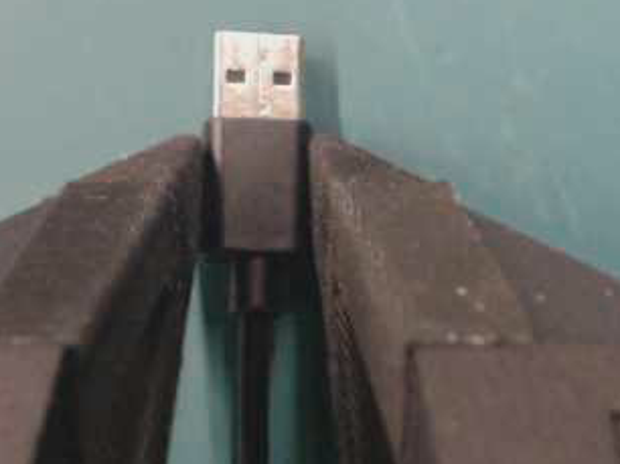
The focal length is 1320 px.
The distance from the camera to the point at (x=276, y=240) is 16cm.
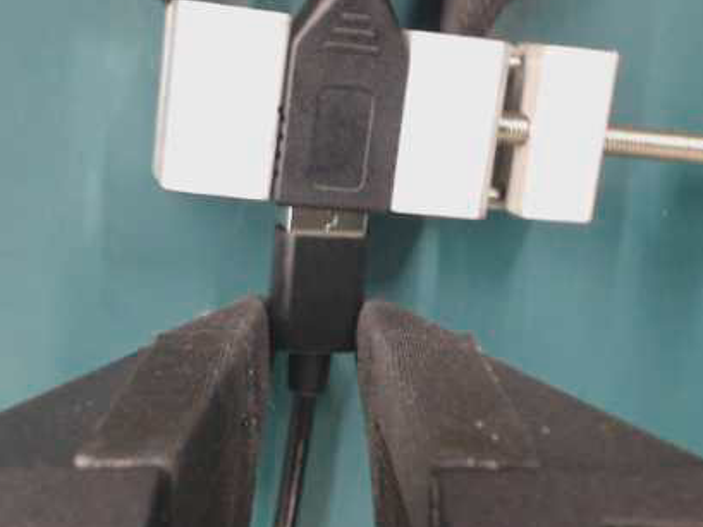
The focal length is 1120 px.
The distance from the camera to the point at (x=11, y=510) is 8cm.
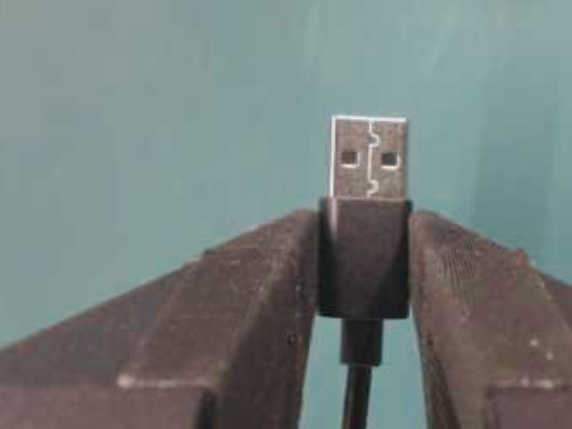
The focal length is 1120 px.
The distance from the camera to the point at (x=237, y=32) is 19cm.
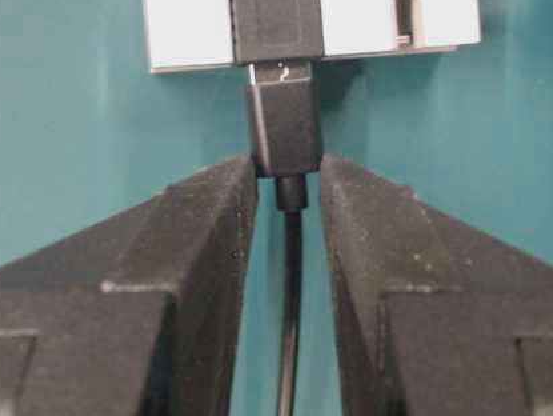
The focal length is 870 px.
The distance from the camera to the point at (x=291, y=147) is 16cm.
